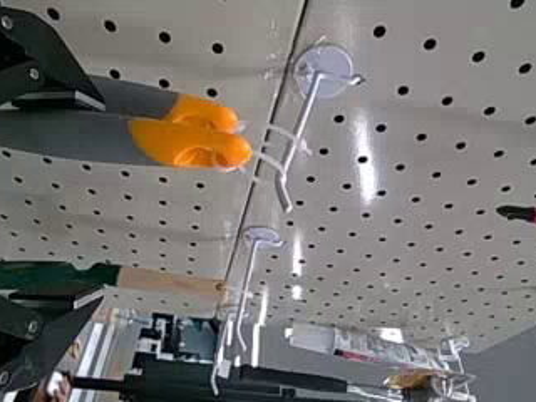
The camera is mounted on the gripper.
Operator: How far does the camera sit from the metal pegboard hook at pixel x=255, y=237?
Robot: 336 mm
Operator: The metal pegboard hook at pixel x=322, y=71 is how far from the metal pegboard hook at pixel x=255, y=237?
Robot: 173 mm
